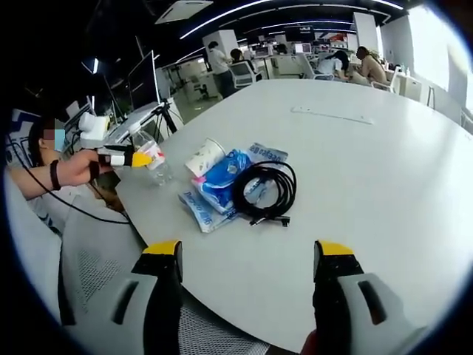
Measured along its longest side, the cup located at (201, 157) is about 8.3 centimeters.
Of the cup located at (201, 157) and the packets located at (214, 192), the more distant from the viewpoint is the cup.
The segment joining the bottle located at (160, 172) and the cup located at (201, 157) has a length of 11.7 centimeters.
